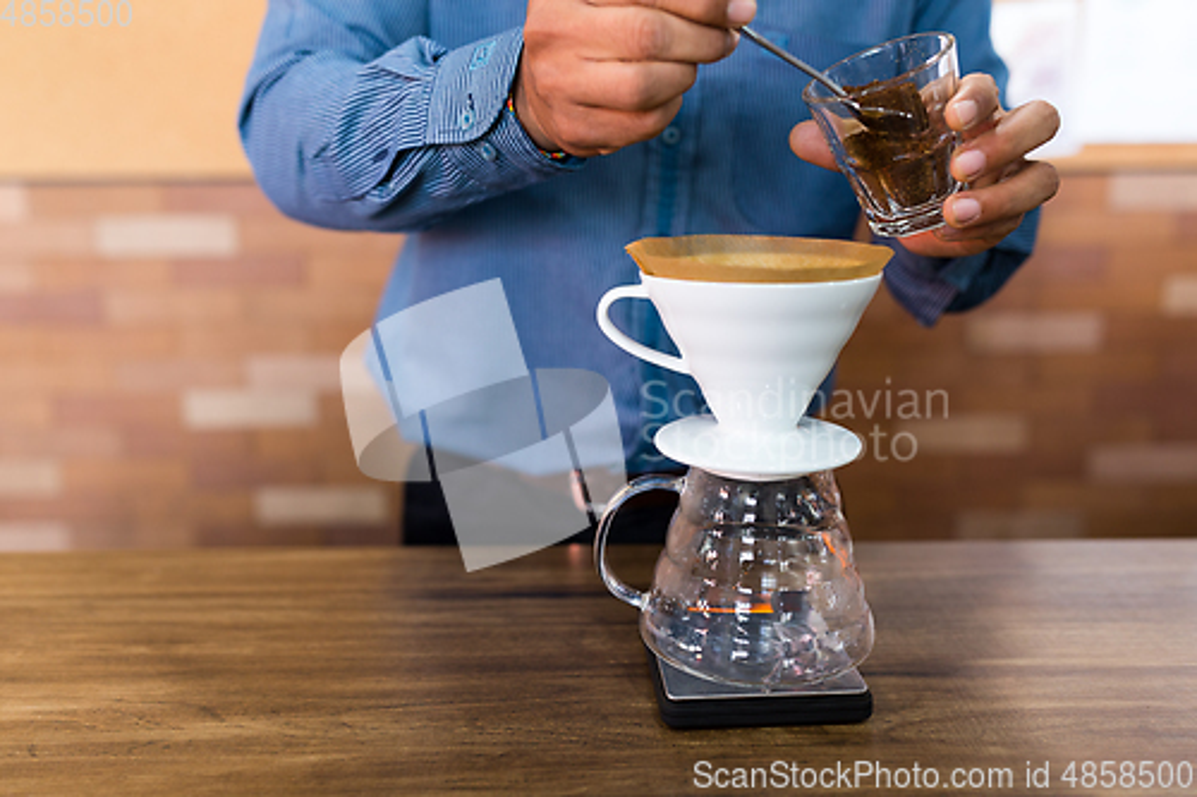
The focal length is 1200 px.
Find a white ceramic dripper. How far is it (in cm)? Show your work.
Pixel: (752, 343)
Opposite edges: (738, 238), (772, 477)
Span in pixels = √((772 − 738)² + (477 − 238)²) = 241 px
Actual span ≈ 11.5 cm
Depth = focal length × actual span ÷ span in pixels = 1200 × 11.5 ÷ 241 = 57.3 cm
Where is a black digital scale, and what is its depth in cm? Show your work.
Pixel: (757, 702)
Opposite edges: (657, 697), (872, 707)
Span in pixels = √((872 − 657)² + (707 − 697)²) = 215 px
Actual span ≈ 10.6 cm
Depth = focal length × actual span ÷ span in pixels = 1200 × 10.6 ÷ 215 = 59.2 cm
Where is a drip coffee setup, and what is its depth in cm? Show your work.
Pixel: (752, 484)
Opposite edges: (748, 240), (757, 724)
Span in pixels = √((757 − 748)² + (724 − 240)²) = 484 px
Actual span ≈ 24.3 cm
Depth = focal length × actual span ÷ span in pixels = 1200 × 24.3 ÷ 484 = 60.2 cm
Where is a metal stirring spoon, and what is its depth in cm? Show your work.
Pixel: (843, 96)
Opposite edges: (740, 29), (915, 132)
Span in pixels = √((915 − 740)² + (132 − 29)²) = 203 px
Actual span ≈ 10.6 cm
Depth = focal length × actual span ÷ span in pixels = 1200 × 10.6 ÷ 203 = 62.7 cm
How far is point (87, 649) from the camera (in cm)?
67.4
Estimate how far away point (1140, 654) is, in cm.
66.2
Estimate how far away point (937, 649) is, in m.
0.666
